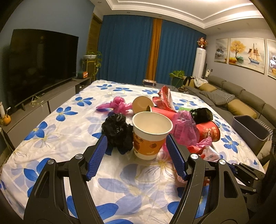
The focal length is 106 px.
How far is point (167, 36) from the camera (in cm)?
260.0
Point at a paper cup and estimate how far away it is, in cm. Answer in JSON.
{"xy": [150, 136], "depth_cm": 15.4}
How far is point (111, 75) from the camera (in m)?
3.17
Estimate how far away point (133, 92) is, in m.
0.56
